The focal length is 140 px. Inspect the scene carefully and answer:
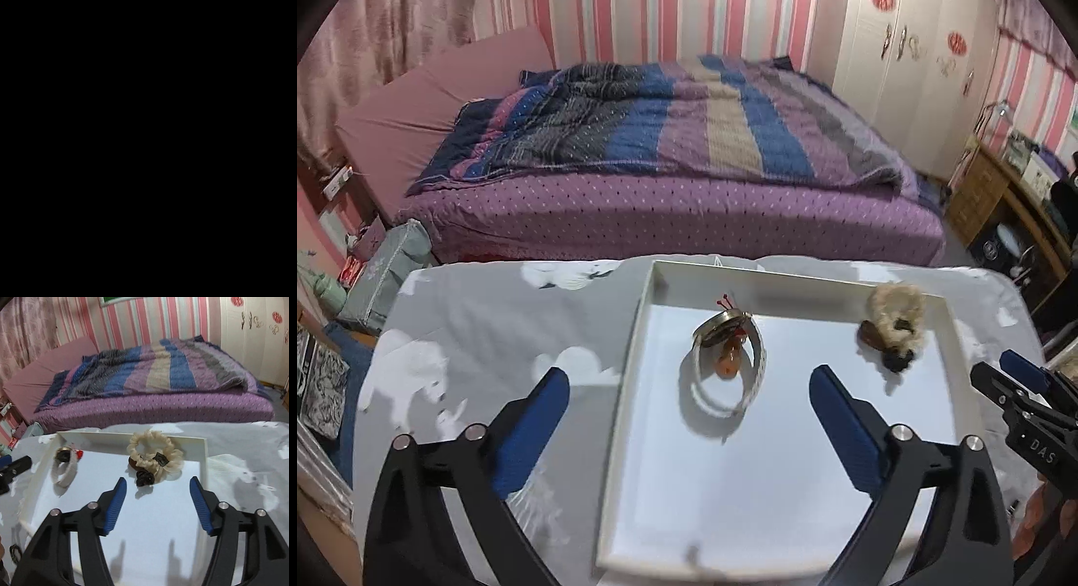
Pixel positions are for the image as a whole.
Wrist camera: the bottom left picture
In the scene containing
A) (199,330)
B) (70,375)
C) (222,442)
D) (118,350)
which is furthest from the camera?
(199,330)

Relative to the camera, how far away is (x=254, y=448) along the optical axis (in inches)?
8.01

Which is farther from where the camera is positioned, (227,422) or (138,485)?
(227,422)

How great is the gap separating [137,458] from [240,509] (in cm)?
18.3

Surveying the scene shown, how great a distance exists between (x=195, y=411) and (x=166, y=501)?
0.698 metres

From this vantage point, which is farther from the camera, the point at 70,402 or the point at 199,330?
the point at 199,330

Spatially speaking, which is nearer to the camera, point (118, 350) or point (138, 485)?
point (138, 485)

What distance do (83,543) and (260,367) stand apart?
8.784 ft

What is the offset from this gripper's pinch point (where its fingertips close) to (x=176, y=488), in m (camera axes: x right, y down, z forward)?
(0.035, 0.034, 0.069)

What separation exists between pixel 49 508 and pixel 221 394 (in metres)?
0.958

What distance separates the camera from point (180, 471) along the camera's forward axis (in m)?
0.213

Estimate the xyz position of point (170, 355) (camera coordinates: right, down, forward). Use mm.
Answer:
(251, -899, 1201)

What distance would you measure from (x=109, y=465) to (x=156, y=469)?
3.63 inches

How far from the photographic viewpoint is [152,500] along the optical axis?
7.56 inches

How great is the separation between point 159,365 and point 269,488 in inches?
45.62

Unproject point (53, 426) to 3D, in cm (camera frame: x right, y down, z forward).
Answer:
(-85.2, -13.9, 106.0)

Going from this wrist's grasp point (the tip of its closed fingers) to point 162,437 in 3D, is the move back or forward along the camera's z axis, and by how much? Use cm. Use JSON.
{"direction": "forward", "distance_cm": 7.6}

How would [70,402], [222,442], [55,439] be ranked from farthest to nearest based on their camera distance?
[70,402]
[55,439]
[222,442]

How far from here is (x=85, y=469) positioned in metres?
0.249

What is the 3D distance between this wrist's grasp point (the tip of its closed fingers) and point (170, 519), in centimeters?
8.6

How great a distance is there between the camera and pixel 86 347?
1946mm

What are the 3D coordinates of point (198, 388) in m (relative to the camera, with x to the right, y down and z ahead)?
(0.331, -0.331, 0.761)

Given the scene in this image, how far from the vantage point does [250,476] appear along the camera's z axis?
0.173m

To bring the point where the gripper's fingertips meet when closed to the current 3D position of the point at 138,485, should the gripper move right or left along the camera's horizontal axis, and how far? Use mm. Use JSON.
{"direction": "left", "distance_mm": 23}

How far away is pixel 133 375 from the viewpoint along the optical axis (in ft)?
3.238

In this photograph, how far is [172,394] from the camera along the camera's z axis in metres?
0.808

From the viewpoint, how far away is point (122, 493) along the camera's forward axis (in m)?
0.101
